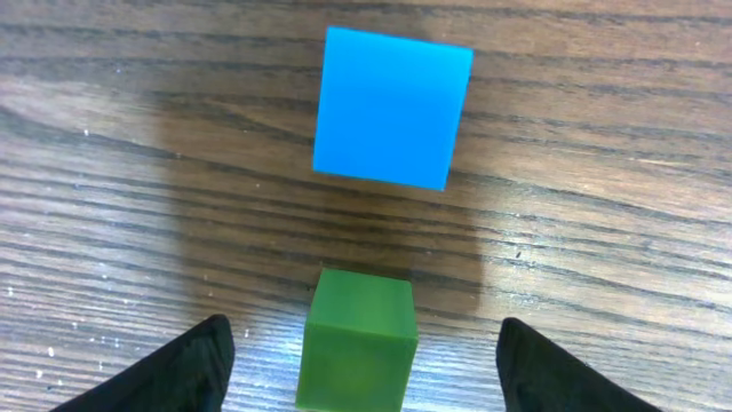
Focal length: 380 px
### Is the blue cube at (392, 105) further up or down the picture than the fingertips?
up

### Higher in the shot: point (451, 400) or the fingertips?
the fingertips

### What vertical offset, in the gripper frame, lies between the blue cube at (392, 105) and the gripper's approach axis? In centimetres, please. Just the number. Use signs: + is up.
5.9

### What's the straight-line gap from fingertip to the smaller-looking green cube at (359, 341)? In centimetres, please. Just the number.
1.6

